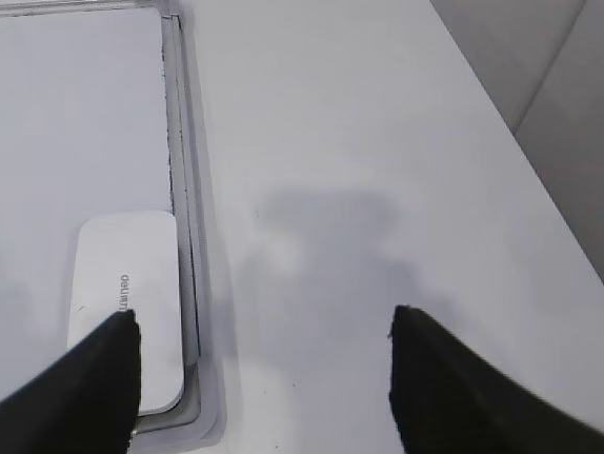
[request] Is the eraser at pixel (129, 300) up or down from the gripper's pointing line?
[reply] Down
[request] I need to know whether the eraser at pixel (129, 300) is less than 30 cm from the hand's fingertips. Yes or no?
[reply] Yes
